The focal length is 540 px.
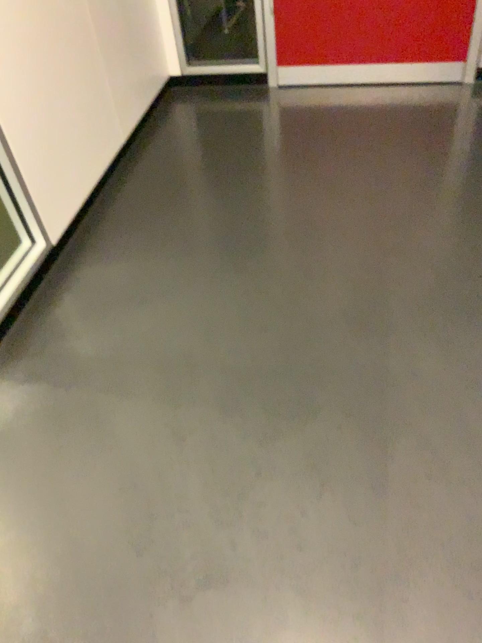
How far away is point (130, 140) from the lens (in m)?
2.59

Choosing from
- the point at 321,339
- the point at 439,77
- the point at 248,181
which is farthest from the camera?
the point at 439,77

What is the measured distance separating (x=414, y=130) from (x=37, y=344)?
1.85m

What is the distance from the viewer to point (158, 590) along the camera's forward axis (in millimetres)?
1148

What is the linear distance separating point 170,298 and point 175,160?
0.92 m

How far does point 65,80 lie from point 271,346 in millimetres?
1261

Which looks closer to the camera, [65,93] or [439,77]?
[65,93]

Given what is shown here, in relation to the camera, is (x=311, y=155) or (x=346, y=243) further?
(x=311, y=155)

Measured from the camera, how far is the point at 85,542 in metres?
1.24

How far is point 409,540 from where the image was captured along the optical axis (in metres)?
1.17

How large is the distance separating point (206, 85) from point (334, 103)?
74 centimetres

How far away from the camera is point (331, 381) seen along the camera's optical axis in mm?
1487

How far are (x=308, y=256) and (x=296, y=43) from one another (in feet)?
4.86

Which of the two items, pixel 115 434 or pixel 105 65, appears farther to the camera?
pixel 105 65

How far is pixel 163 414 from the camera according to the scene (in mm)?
1467

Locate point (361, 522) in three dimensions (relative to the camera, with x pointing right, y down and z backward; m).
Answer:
(0.27, 0.46, -1.21)

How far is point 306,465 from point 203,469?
25 cm

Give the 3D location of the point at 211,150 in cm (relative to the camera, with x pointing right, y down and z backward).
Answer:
(-13, -75, -248)

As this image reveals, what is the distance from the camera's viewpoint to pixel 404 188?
2.11m

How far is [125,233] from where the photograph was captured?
2.08 metres

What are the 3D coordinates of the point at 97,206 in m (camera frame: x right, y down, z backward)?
(-0.59, -0.45, -2.25)

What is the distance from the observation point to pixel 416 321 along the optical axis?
1.61 meters

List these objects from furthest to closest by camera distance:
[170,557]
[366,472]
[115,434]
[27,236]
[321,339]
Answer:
[27,236] > [321,339] > [115,434] > [366,472] > [170,557]
